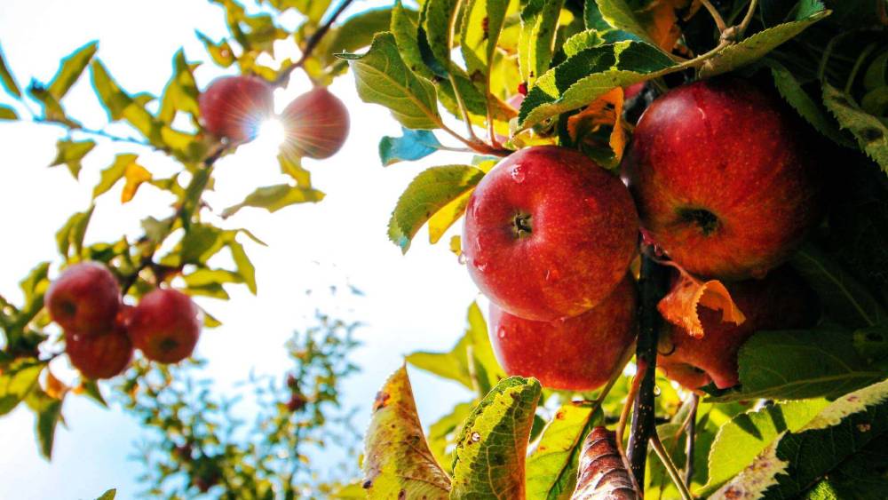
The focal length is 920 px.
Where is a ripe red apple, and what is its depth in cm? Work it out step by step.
Position in the image: (724, 178)
Edges: (672, 91), (775, 265)
Apparent size = sqrt((775 - 672)^2 + (265 - 91)^2) = 202 px
Actual size ≈ 7.9 cm
Distance from the camera = focal length * actual size / apparent size = 920 * 7.9 / 202 = 36.0 cm
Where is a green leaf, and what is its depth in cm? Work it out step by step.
Position in the image: (591, 78)
Edges: (519, 115), (659, 50)
Apparent size = sqrt((659 - 519)^2 + (115 - 50)^2) = 154 px
Actual size ≈ 5.8 cm
Distance from the camera = focal length * actual size / apparent size = 920 * 5.8 / 154 = 34.6 cm
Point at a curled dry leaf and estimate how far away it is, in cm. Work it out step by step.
Position in the image: (694, 298)
Edges: (664, 297), (741, 311)
Apparent size = sqrt((741 - 664)^2 + (311 - 297)^2) = 78 px
Actual size ≈ 3.1 cm
Distance from the camera = focal length * actual size / apparent size = 920 * 3.1 / 78 = 36.6 cm
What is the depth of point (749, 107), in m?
0.351
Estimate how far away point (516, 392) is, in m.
0.313
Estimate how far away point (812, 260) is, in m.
0.383
